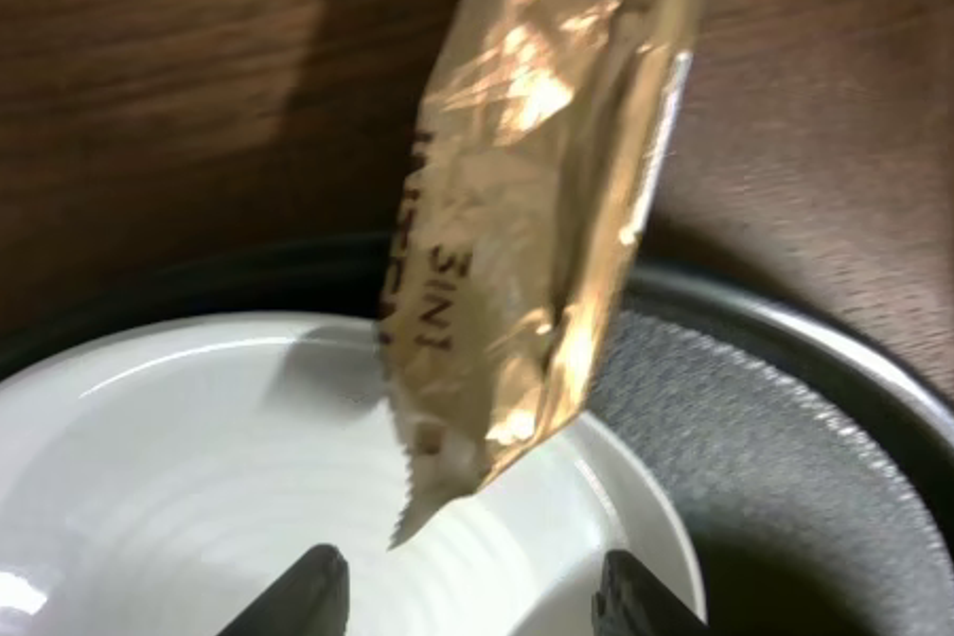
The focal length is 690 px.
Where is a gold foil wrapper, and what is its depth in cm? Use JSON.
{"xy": [550, 100], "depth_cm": 11.3}
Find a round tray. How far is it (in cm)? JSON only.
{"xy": [870, 545], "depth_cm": 18.0}
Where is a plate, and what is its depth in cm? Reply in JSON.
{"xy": [107, 503], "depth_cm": 15.1}
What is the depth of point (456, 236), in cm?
11.4
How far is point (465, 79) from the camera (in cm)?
11.1
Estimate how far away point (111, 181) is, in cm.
13.5
